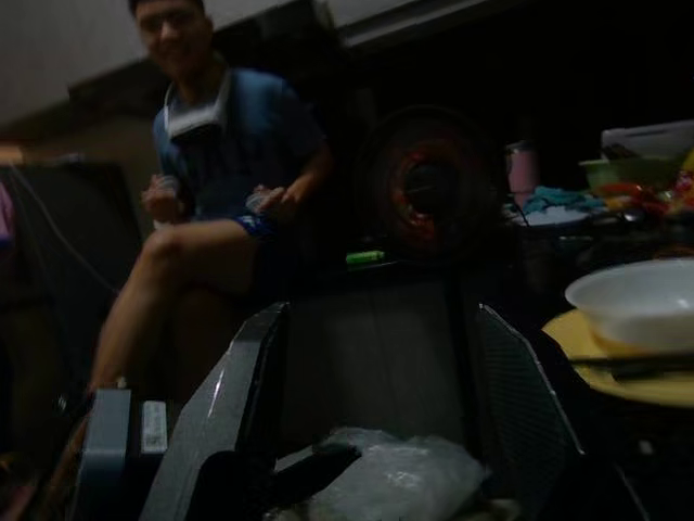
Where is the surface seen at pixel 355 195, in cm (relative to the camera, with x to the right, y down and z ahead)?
(1.7, -12.2, 99.2)

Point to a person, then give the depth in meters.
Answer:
[217, 185], 1.185 meters

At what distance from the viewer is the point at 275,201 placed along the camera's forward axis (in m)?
1.047

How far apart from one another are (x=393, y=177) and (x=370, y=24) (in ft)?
1.686

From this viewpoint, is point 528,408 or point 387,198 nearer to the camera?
point 528,408

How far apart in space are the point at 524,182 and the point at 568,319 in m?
0.780

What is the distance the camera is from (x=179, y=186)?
124.1 centimetres

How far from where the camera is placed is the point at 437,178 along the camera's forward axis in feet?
2.991

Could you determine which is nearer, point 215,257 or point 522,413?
point 522,413

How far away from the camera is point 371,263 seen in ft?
3.557

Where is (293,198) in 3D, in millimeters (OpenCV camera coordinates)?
(-133, -128, 1091)

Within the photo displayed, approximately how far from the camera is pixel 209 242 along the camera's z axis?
3.009ft

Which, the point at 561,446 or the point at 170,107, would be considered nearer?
the point at 561,446

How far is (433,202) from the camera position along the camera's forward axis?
929 millimetres

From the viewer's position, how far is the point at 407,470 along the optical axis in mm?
869

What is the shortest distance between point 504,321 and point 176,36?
118.7 cm

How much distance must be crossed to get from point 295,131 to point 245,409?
1.167 m

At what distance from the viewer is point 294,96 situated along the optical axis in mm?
1172
